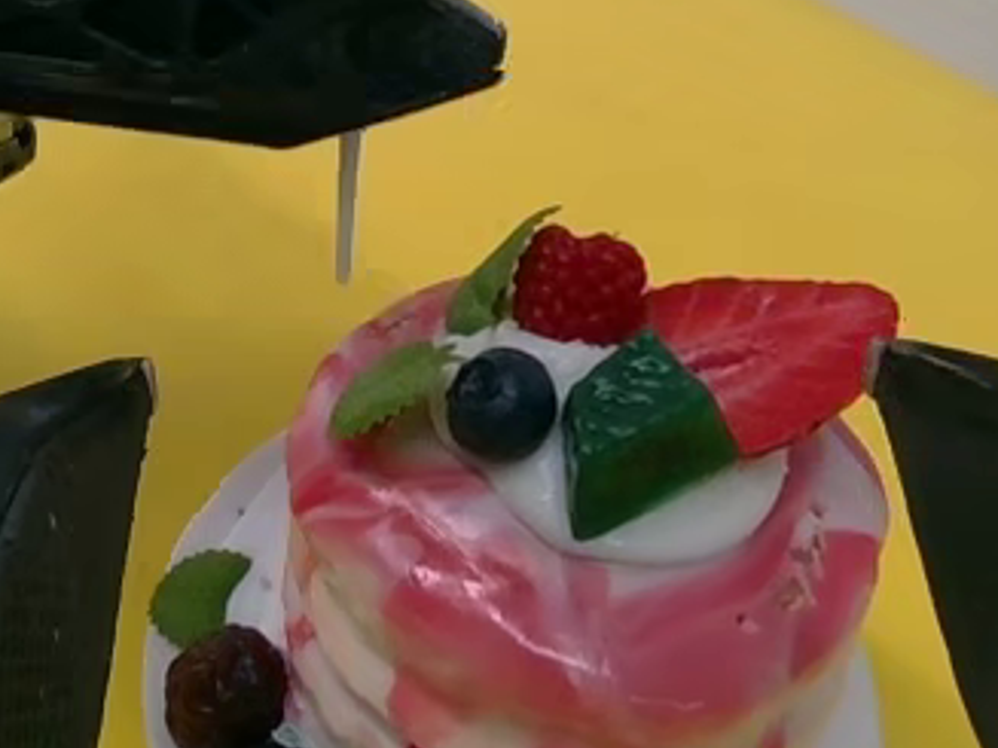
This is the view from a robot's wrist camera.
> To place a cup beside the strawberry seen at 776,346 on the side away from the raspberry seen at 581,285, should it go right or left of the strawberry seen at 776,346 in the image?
right
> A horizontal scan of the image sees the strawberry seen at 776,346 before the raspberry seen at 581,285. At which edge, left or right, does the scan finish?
left
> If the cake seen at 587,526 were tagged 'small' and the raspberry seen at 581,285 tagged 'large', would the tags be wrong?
yes
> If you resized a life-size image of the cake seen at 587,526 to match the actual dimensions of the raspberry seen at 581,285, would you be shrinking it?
yes
